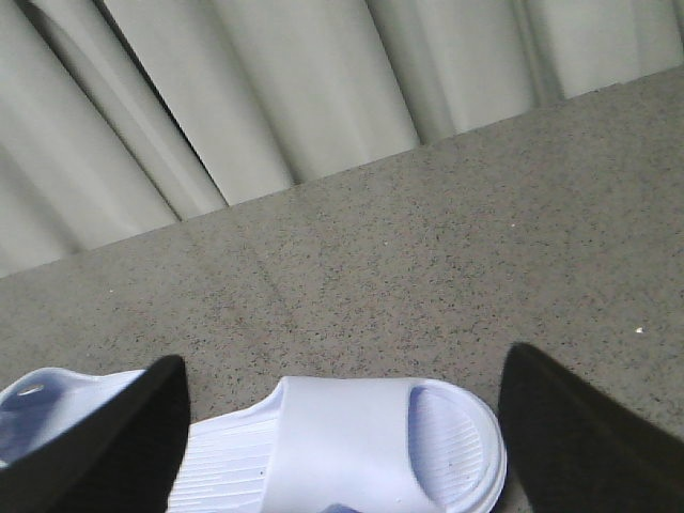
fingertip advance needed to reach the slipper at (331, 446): 13.3 centimeters
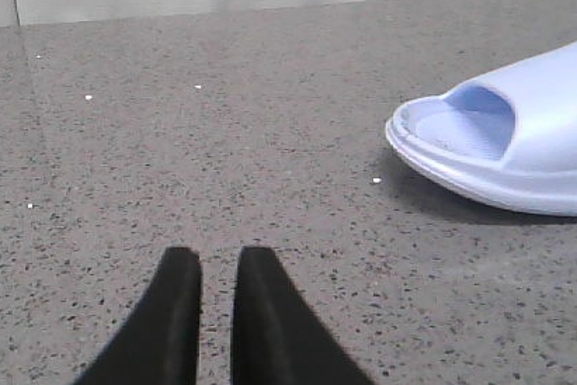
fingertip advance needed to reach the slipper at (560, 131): 16.1 centimeters
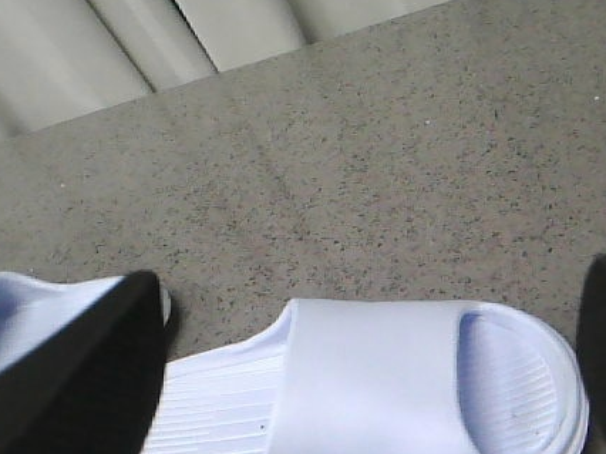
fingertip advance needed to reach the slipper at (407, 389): 13.3 centimeters
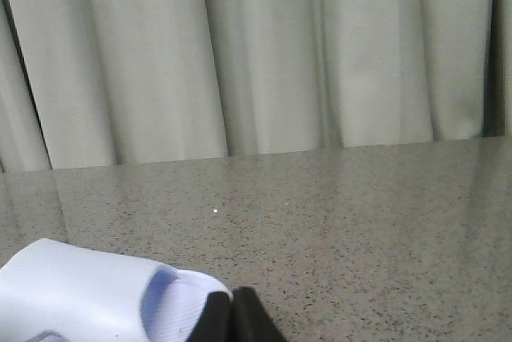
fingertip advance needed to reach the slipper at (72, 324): 8.5 centimeters
